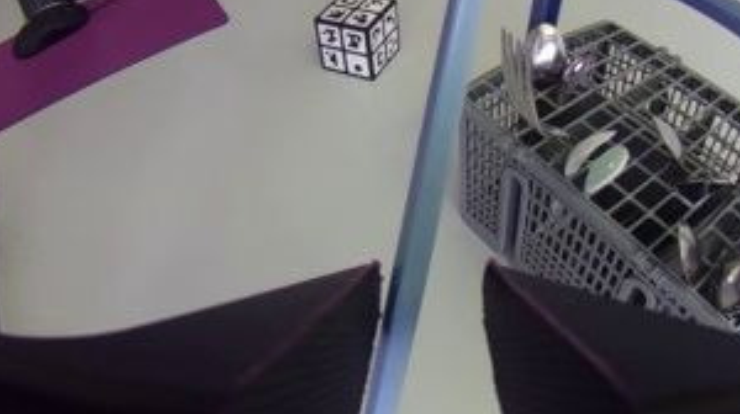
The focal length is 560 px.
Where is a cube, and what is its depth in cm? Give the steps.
Pixel: (353, 23)
Edges: (316, 35), (398, 35)
Span in pixels = 398 - 316 = 82 px
Actual span ~ 8.0 cm
Depth = focal length * actual span / span in pixels = 560 * 8.0 / 82 = 54.6 cm
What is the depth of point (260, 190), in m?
0.446
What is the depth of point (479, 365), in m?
0.334
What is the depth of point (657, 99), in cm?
33.6
